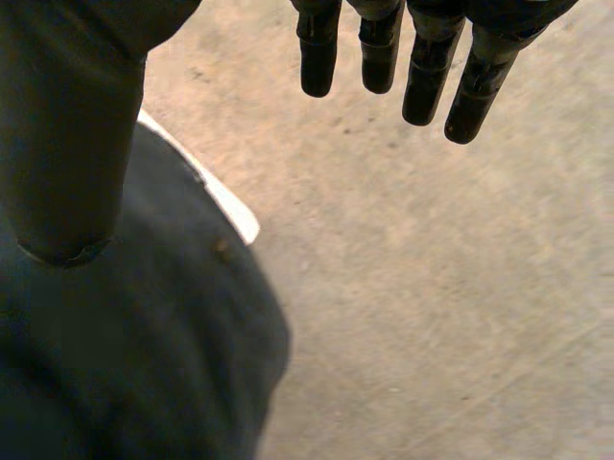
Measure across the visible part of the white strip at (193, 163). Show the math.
Real size ≈ 25.0 cm
Endpoints: (159, 124), (256, 236)
Size in the image = √((256 - 159)² + (236 - 124)²) = 148 px
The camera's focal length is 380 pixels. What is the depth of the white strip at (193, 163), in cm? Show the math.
Depth = focal length · real size / size in the image = 380 · 25.0 / 148 = 64.2 cm
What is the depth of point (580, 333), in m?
0.656
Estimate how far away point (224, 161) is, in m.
0.634
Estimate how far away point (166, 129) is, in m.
0.628
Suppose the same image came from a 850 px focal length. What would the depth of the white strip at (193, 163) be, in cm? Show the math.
Depth = focal length · real size / size in the image = 850 · 25.0 / 148 = 143.6 cm
